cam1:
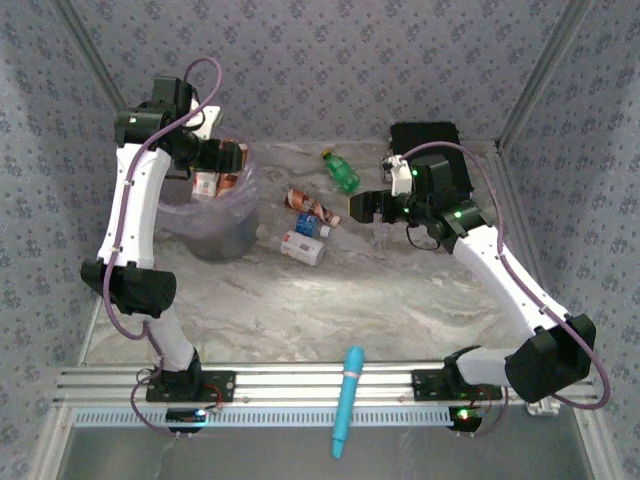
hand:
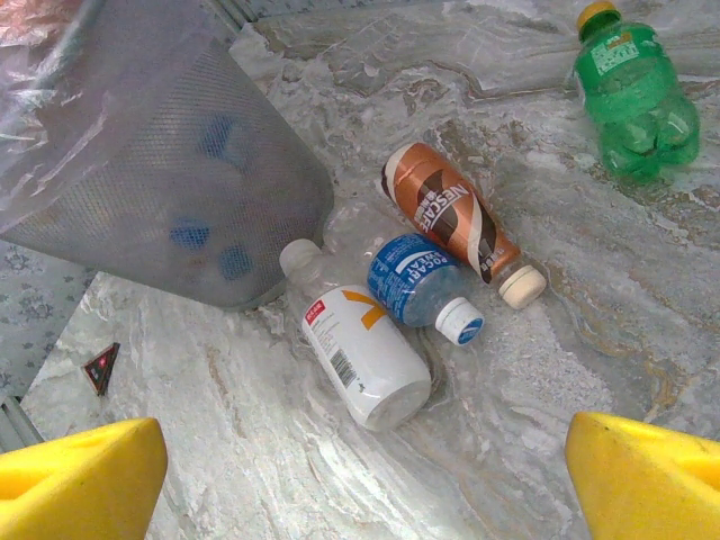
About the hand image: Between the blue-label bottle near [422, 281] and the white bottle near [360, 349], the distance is 7 cm.
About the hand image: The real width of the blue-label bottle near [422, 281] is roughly 6 cm.
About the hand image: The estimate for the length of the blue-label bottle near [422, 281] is 10 cm.
